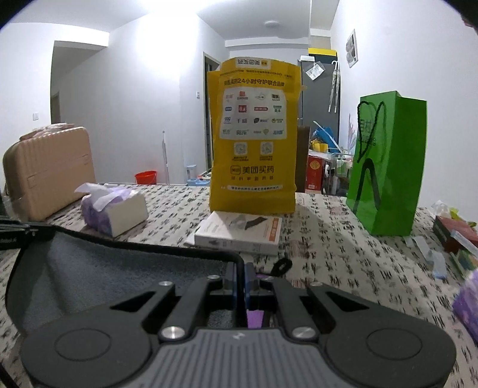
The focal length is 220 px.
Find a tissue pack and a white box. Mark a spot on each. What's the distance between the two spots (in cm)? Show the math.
Tissue pack: at (112, 210), depth ≈ 36.5 cm
White box: at (253, 233), depth ≈ 34.8 cm
Offset across the image ≈ 26.2 cm
Depth offset = 36.5 - 34.8 = 1.7 cm
Distance = sqrt(offset across the image^2 + depth offset^2) = sqrt(26.2^2 + 1.7^2) = 26.3 cm
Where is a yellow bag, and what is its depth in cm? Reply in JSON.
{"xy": [253, 93], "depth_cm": 33.4}
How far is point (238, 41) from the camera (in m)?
3.514
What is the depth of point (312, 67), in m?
2.323
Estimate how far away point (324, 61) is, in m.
2.290
